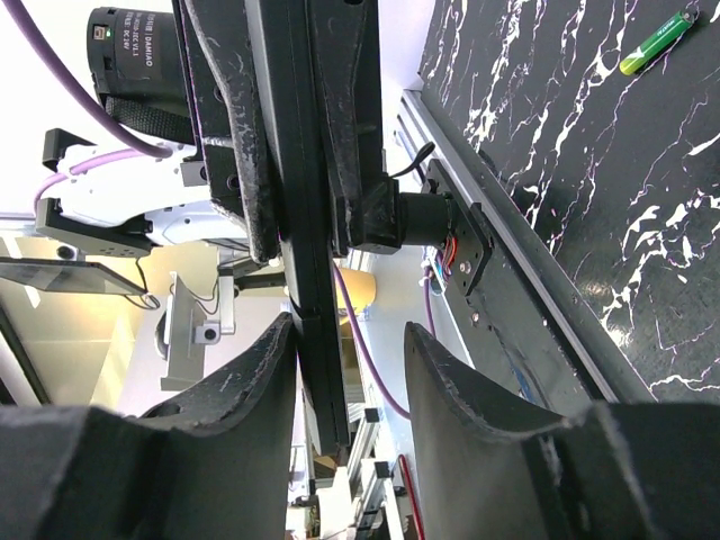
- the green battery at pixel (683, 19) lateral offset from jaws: right: 6.9 inches
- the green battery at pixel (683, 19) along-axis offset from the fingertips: 7.0 inches
